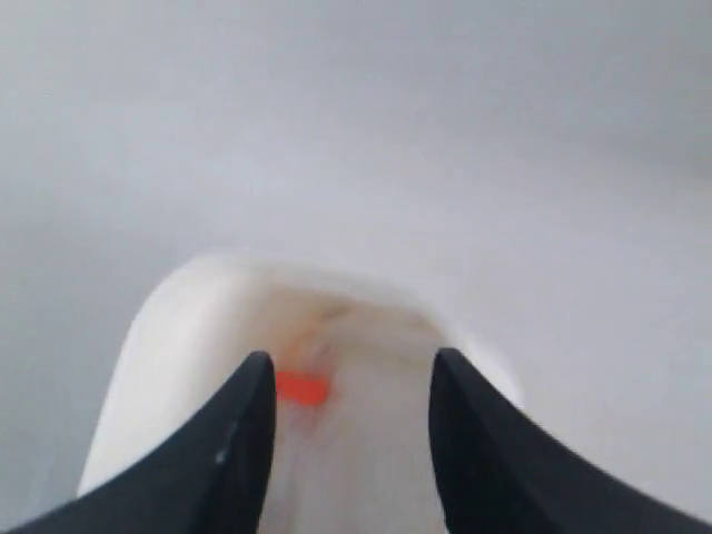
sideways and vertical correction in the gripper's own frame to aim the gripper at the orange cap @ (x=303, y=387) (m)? The gripper should go 0.032 meters left and 0.138 meters down.
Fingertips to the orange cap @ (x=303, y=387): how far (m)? My estimate: 0.243 meters.
